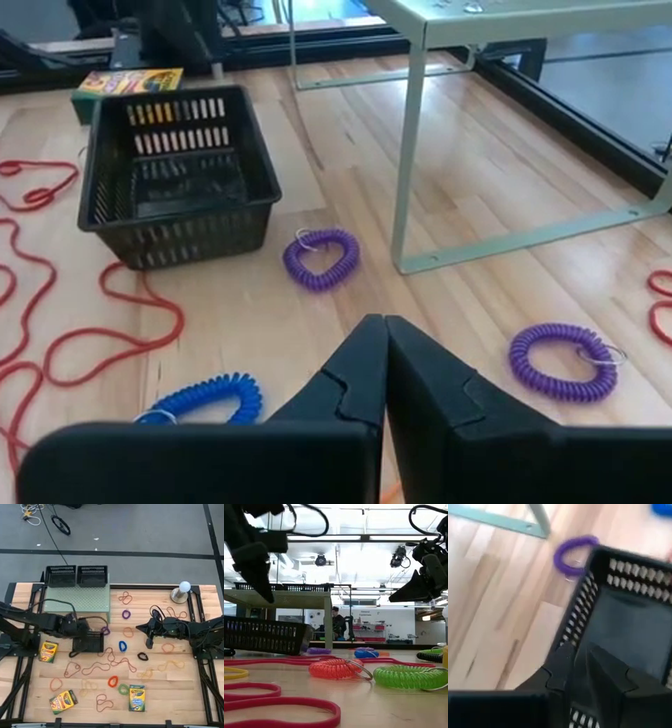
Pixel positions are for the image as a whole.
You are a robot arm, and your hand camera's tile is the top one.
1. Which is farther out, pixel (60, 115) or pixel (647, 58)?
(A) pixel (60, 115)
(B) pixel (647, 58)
B
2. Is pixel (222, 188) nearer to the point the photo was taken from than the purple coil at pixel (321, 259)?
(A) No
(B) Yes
A
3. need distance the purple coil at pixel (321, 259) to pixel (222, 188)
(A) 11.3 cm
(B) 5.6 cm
A
